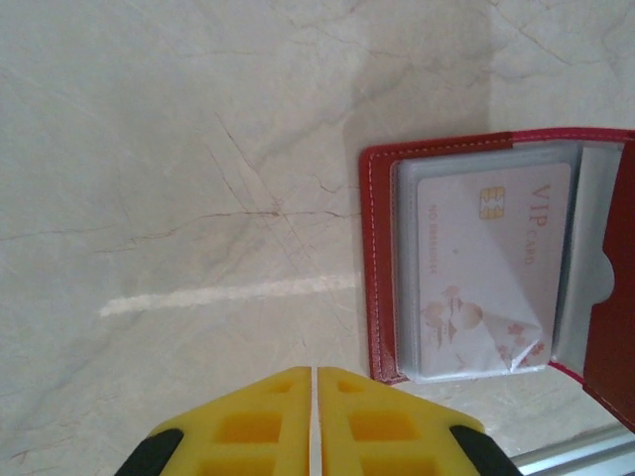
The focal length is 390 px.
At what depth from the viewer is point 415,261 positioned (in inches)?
5.69

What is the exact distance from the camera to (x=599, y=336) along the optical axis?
0.14 m

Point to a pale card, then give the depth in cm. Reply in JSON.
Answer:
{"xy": [476, 268], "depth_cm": 14.6}

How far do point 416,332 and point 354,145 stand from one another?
7.7 cm

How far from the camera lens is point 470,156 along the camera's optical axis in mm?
136

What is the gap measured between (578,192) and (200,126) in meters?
0.13

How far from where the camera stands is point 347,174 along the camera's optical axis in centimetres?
14.0

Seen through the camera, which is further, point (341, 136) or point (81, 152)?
point (341, 136)

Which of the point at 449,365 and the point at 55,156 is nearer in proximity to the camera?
the point at 55,156

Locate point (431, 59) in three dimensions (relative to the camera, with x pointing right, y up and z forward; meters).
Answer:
(0.042, 0.064, 0.137)

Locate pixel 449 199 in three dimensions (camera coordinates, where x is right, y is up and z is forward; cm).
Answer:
(4.9, 1.4, 13.7)

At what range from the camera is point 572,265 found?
14.6 cm

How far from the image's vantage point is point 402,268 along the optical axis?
14.9cm

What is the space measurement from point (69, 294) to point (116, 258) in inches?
0.72

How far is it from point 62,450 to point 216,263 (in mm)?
86

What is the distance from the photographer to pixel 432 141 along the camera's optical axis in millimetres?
145

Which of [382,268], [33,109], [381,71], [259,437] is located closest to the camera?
[259,437]

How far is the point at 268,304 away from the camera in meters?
0.14
